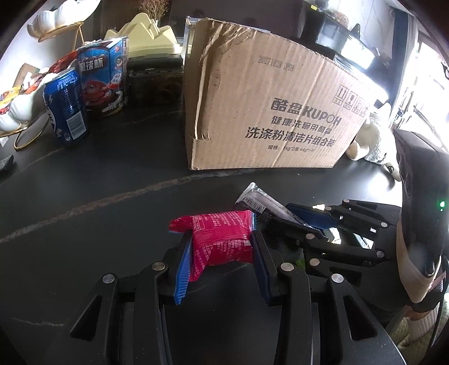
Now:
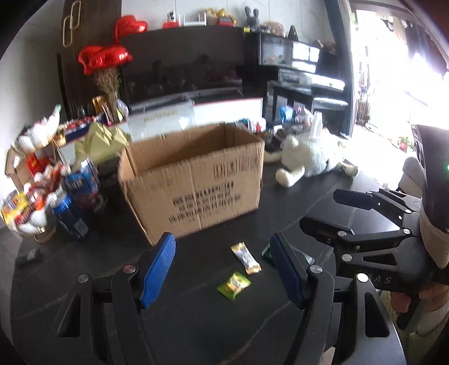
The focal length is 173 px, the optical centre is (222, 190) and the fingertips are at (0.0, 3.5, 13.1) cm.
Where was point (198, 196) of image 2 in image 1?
[305, 113]
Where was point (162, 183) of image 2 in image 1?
[279, 62]
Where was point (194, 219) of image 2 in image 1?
[277, 145]
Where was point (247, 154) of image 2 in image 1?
[366, 95]
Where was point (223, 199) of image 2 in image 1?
[320, 136]
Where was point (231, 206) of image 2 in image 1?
[319, 151]
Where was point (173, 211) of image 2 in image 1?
[262, 118]
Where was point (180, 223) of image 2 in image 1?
[257, 143]
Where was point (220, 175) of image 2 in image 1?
[339, 101]
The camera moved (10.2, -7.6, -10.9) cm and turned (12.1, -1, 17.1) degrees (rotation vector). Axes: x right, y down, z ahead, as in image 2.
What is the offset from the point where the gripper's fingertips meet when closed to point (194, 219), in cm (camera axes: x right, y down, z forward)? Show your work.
Same point in image 1: (277, 145)
Lens distortion: small
With the camera's turn undone = (277, 145) rotated by (-12.1, 1, -17.1) degrees = (268, 168)
Disparity in x = 268 - 194 = 74 px
Pixels from centre = 268 - 222 = 46 px
Depth = (focal length · move right - pixels from centre · move ahead) / disparity = (173 · 10.2 - 46 · (-10.9)) / 74 = (1764.6 - (-501.4)) / 74 = 2266 / 74 = 30.6 cm
Right of the camera ≈ -5.1 cm
Down from the camera ≈ 5.1 cm
Offset = (right, down, depth) - fingertips = (-5.1, 5.1, 30.6) - (0.0, 3.5, 13.1) = (-5.1, 1.6, 17.5) cm
If I closed now, would that point be between the fingertips? no
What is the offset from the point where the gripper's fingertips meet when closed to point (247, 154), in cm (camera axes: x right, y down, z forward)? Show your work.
Same point in image 1: (366, 95)
Lens distortion: too large to triangulate
Estimated depth ≈ 26.2 cm
Right of the camera ≈ 3.8 cm
Down from the camera ≈ -5.7 cm
Offset = (right, down, depth) - fingertips = (3.8, -5.7, 26.2) - (0.0, 3.5, 13.1) = (3.8, -9.2, 13.1) cm
If I closed now, would that point be between the fingertips? no
